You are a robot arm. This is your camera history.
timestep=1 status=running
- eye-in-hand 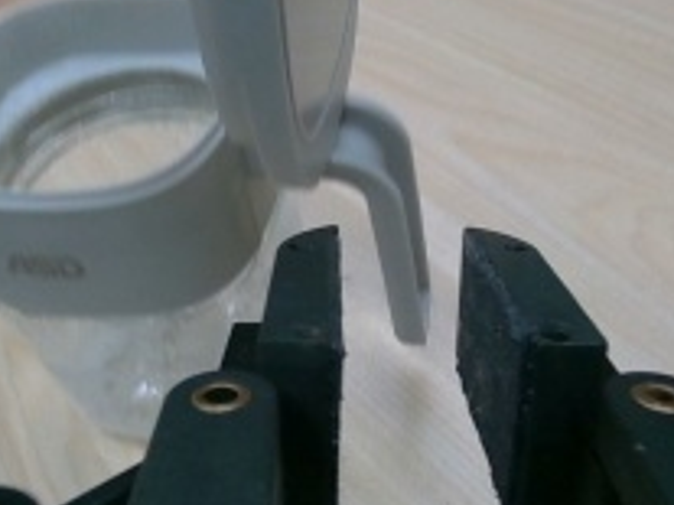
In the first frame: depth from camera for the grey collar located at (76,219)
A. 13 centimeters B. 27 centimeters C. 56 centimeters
A.
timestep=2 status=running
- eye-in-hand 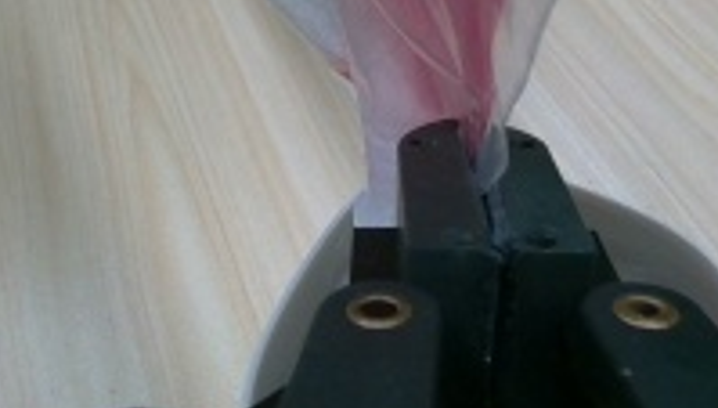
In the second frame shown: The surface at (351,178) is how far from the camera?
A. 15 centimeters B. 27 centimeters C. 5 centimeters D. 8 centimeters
B.
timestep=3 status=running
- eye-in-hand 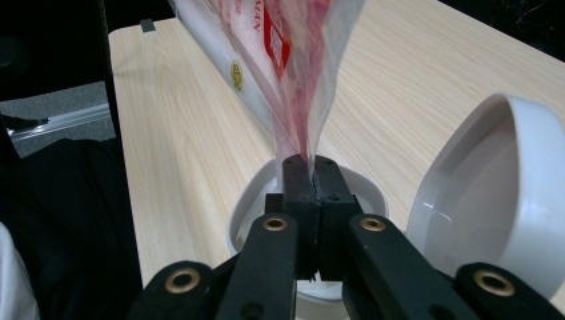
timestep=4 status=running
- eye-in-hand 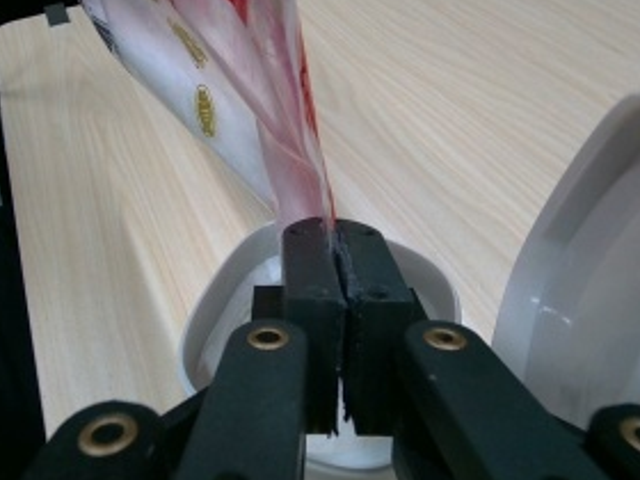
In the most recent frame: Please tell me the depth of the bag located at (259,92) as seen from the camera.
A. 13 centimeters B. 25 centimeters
A.
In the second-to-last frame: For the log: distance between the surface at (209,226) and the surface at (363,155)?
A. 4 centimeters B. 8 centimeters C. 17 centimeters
C.
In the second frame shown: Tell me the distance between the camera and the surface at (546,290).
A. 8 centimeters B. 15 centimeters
A.
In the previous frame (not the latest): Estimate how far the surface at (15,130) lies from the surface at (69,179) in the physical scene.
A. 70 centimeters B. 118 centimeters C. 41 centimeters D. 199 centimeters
B.
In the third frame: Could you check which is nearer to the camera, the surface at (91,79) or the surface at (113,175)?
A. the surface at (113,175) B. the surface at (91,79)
A.
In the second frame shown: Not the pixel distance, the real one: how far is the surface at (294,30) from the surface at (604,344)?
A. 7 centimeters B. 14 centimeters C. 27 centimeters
C.
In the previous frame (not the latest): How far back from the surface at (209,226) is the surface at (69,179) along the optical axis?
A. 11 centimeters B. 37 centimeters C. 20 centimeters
A.
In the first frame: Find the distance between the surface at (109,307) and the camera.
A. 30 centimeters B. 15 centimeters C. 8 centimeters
B.
